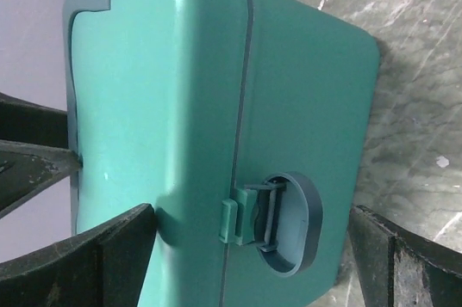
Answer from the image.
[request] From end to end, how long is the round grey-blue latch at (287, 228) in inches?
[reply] ~1.9 in
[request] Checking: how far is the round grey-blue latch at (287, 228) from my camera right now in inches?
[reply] ~6.3 in
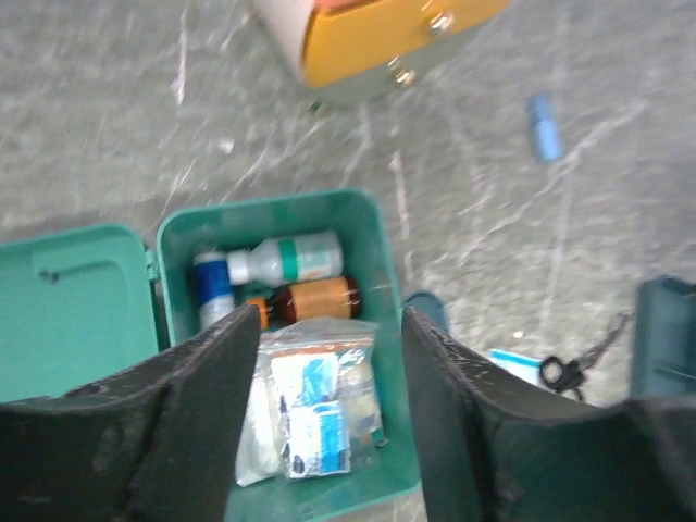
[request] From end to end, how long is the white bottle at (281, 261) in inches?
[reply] ~3.9 in
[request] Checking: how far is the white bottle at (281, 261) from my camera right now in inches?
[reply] ~14.6 in
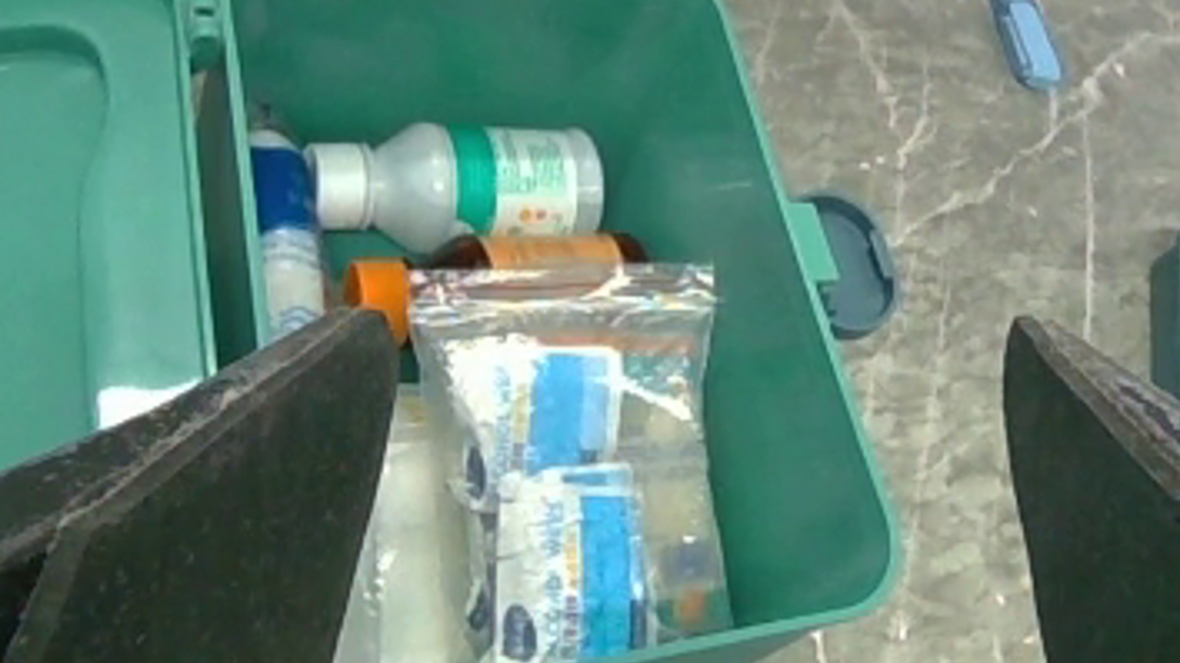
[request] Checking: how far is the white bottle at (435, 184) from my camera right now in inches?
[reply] ~17.2 in
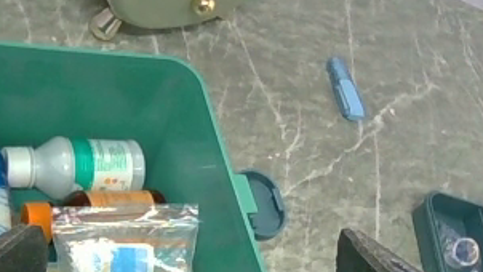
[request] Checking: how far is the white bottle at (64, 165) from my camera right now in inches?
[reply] ~17.3 in
